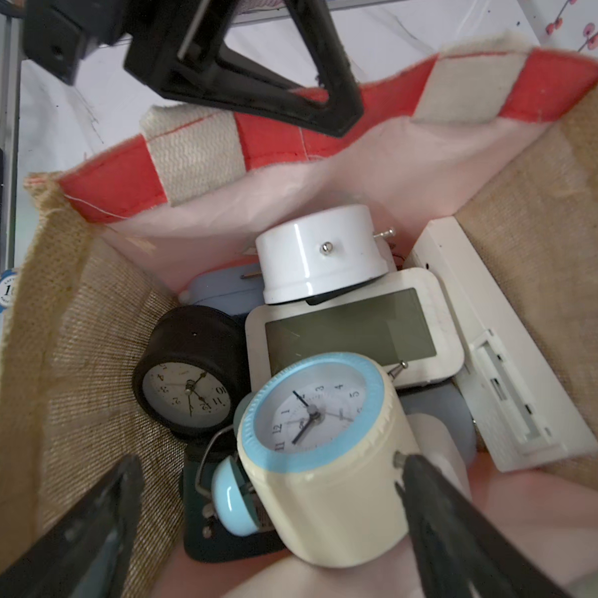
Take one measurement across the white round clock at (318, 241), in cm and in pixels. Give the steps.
True size ≈ 4.3 cm
Endpoints: (311, 214), (331, 291)
Size in pixels = √((331 - 311)² + (291 - 214)²) = 80 px
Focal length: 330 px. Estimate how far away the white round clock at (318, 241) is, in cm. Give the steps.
Distance from the camera = focal length · true size / size in pixels = 330 · 4.3 / 80 = 17.7 cm
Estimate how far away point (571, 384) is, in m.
0.180
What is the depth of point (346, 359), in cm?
17.5
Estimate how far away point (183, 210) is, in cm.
16.0
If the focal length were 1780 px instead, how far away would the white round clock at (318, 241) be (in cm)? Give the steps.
Distance from the camera = focal length · true size / size in pixels = 1780 · 4.3 / 80 = 95.7 cm
